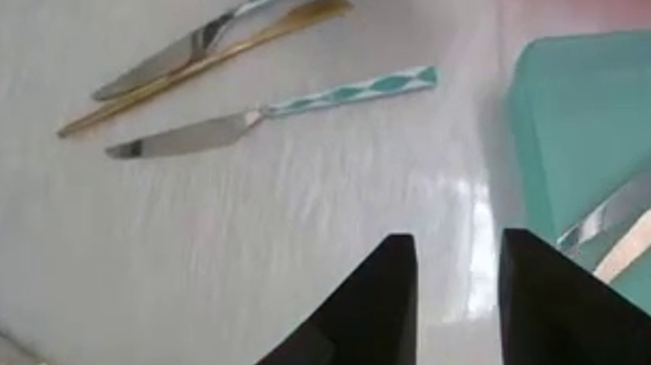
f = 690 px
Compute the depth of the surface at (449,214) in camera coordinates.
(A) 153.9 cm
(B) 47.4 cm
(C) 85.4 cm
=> B
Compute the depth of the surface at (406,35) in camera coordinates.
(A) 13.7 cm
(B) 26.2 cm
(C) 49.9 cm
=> C
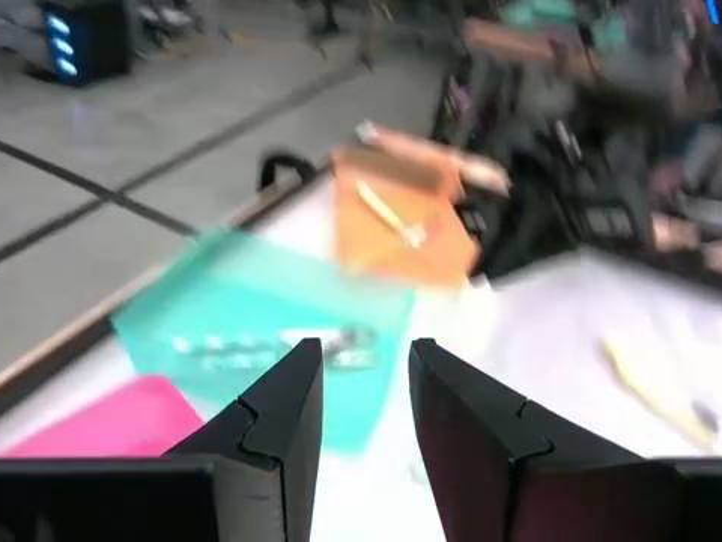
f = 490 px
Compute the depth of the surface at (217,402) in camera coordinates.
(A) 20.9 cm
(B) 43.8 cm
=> B
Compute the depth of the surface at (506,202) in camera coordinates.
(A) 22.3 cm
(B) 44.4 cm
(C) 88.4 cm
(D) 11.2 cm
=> B
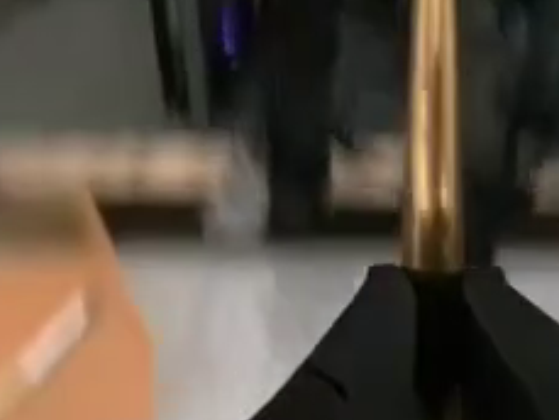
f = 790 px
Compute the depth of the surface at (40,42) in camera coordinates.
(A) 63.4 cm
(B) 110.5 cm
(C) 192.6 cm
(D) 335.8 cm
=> D
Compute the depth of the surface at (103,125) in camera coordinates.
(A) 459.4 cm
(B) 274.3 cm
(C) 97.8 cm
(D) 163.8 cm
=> B
